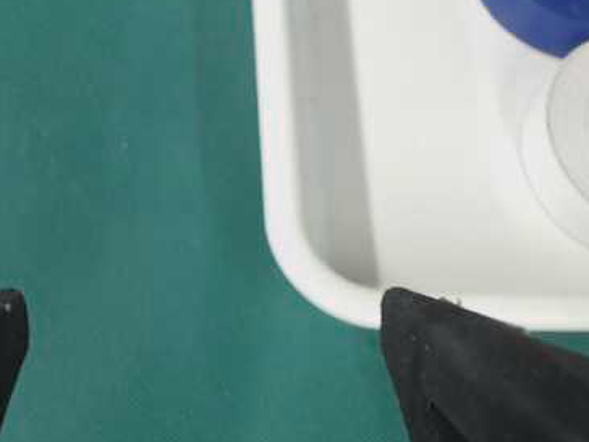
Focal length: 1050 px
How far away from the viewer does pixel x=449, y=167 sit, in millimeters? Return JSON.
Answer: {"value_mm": 346}
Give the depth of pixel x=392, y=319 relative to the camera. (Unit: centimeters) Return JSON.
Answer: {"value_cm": 15}
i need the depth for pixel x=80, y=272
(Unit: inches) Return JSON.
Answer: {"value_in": 12}
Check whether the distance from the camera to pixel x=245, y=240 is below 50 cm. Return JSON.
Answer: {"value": true}
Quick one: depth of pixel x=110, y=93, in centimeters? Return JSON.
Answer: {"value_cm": 33}
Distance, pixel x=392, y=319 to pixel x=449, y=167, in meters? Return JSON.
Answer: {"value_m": 0.20}
